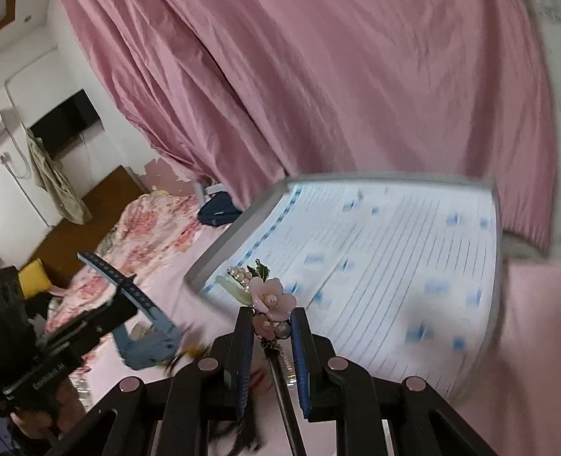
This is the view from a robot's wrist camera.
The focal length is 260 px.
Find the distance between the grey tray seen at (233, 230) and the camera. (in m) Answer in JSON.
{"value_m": 0.398}

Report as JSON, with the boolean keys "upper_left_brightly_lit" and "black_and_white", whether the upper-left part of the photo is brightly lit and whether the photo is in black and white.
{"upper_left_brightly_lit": true, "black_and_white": false}

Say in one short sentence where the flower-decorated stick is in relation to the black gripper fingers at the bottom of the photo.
It is between the two black fingers.

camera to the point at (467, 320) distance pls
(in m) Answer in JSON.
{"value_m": 0.161}

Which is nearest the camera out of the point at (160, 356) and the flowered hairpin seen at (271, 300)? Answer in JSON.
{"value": "flowered hairpin seen at (271, 300)"}

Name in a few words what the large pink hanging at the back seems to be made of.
Draped fabric

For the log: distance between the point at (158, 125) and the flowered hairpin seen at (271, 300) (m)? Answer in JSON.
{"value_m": 1.410}

